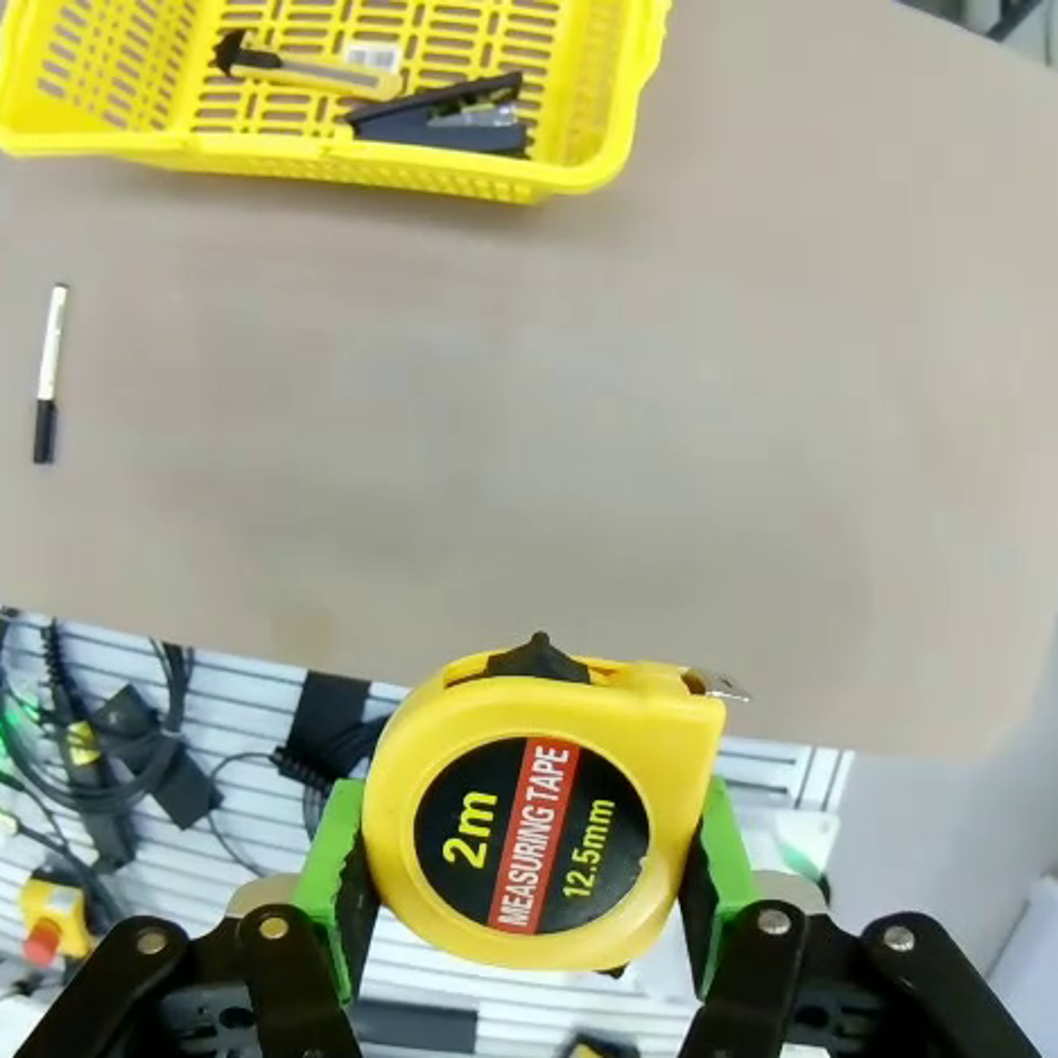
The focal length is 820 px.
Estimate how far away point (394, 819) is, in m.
0.121
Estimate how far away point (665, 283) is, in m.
0.535
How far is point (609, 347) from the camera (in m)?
0.543
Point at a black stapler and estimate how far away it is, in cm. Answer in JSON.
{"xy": [437, 107], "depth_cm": 48.4}
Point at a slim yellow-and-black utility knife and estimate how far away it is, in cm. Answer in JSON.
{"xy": [310, 66], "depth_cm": 49.0}
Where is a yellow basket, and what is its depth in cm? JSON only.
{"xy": [315, 148], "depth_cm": 34.3}
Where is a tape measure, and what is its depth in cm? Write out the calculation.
Location: (534, 814)
Endpoints: (377, 744), (686, 848)
Size in pixels = √((686 - 377)² + (848 - 744)²) = 326 px
Physical size ≈ 5.1 cm
Depth = focal length × physical size / size in pixels = 820 × 5.1 / 326 = 12.8 cm
